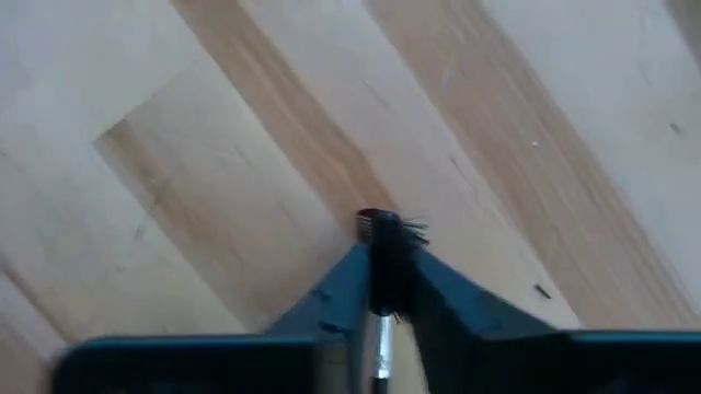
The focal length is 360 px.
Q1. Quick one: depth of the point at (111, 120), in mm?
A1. 86

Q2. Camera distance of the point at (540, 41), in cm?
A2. 8.8

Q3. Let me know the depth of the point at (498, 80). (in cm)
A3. 8.9

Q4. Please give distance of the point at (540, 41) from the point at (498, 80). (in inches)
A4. 0.5

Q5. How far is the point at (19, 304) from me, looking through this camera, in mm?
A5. 93

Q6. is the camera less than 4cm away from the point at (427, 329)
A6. no

